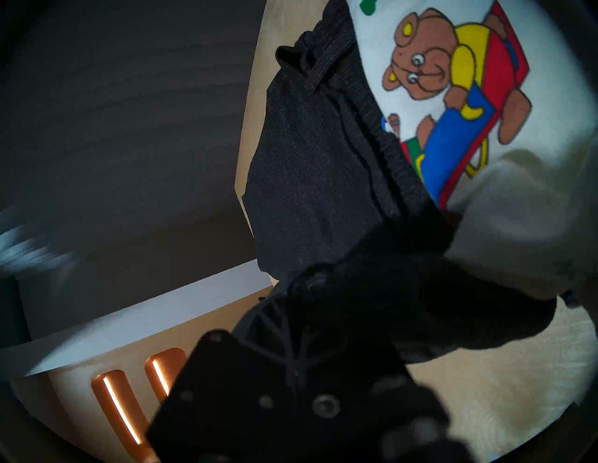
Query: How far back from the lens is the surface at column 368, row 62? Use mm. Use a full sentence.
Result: Measured from the camera, the surface at column 368, row 62 is 72 mm away.
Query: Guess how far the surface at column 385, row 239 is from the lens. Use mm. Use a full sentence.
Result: The surface at column 385, row 239 lies at roughly 149 mm from the camera.
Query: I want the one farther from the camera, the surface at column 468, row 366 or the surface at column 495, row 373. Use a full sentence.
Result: Of the two, the surface at column 468, row 366 and the surface at column 495, row 373, the farther is the surface at column 468, row 366.
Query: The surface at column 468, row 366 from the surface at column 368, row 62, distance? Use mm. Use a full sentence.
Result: The actual distance between the surface at column 468, row 366 and the surface at column 368, row 62 is close to 198 mm.
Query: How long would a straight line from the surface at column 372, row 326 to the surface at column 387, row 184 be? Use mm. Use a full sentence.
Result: As the crow flies, the surface at column 372, row 326 to the surface at column 387, row 184 is 89 mm.
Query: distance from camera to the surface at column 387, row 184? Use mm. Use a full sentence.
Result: The depth of the surface at column 387, row 184 is 133 mm.
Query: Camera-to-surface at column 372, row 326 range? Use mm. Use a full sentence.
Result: The camera's distance to the surface at column 372, row 326 comes out to 73 mm.
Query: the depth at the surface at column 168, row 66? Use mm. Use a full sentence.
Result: The depth of the surface at column 168, row 66 is 667 mm.
